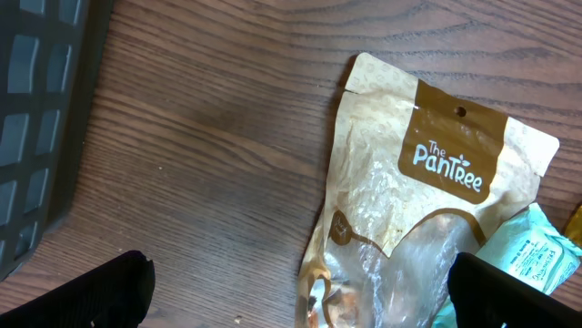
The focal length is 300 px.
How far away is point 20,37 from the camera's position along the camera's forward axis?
127 millimetres

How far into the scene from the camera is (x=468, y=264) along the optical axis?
0.09m

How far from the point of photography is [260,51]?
7.85 inches

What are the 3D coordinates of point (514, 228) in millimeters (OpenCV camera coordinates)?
(133, 38, 175)

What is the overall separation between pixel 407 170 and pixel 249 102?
0.374 ft

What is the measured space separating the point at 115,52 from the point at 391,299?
24.8 cm

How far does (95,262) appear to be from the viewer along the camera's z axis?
0.798 ft

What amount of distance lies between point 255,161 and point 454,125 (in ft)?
0.44

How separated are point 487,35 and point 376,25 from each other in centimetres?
7.3

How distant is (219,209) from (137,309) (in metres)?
0.14

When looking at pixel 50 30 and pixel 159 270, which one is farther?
pixel 159 270

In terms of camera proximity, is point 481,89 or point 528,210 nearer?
point 528,210

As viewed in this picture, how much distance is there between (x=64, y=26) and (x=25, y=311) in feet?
0.49

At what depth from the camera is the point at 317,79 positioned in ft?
0.66

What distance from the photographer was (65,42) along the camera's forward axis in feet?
0.50

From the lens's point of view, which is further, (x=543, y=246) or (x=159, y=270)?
(x=159, y=270)

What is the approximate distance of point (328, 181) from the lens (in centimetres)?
19.4

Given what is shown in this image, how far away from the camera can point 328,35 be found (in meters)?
0.20

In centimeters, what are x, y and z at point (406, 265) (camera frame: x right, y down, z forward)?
(7.1, 6.2, 18.2)

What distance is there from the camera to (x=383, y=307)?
0.612 feet

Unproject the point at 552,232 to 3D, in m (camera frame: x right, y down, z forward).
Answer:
(0.153, 0.040, 0.172)

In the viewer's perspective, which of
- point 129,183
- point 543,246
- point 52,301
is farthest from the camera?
point 129,183

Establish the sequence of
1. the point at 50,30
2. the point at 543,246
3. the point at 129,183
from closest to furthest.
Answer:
the point at 50,30 < the point at 543,246 < the point at 129,183
